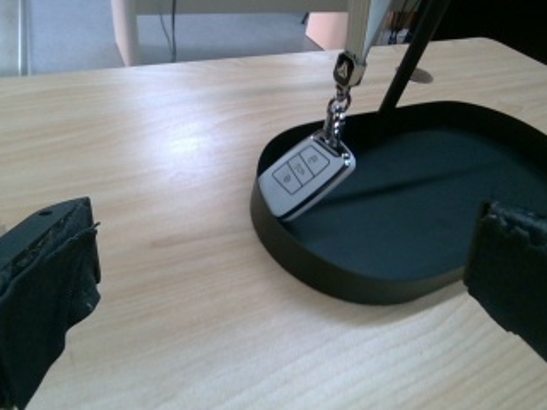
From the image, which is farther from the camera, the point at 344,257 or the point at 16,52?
the point at 16,52

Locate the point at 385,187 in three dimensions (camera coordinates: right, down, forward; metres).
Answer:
(0.091, -0.015, 0.314)

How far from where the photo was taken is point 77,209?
76mm

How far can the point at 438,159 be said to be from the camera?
355 millimetres

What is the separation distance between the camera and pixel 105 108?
12.97 inches

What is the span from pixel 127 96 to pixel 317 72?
0.744 ft

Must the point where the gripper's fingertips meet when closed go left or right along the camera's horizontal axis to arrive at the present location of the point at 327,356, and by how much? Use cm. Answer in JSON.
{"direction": "right", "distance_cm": 2.8}

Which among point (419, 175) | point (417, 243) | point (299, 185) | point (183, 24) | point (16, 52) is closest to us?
point (299, 185)

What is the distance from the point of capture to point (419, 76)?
498 mm

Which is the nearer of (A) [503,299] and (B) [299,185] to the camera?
(A) [503,299]

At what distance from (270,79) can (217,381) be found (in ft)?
1.093

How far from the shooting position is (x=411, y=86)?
47.0 cm

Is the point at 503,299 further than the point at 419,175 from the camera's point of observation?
No

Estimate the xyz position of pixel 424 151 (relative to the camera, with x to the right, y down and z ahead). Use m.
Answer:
(0.141, -0.050, 0.360)

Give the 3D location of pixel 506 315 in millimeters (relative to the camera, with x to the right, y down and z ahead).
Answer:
(50, 24, 83)

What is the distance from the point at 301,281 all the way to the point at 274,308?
2.7 centimetres

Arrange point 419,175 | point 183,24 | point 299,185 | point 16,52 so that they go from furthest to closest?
point 183,24
point 16,52
point 419,175
point 299,185

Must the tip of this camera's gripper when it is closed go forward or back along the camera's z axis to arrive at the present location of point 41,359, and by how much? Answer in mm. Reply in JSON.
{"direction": "back", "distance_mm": 48}

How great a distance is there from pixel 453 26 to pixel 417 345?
1.636 metres

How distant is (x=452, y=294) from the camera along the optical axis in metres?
0.250

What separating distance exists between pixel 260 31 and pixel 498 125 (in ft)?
7.226

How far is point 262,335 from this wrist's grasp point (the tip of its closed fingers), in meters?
0.117

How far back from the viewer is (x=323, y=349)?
20.6cm

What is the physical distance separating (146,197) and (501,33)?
158.1cm

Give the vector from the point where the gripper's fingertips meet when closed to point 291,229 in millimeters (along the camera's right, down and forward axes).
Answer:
(12, 15, 151)

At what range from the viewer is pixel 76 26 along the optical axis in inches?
80.47

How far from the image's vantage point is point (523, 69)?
57.5 cm
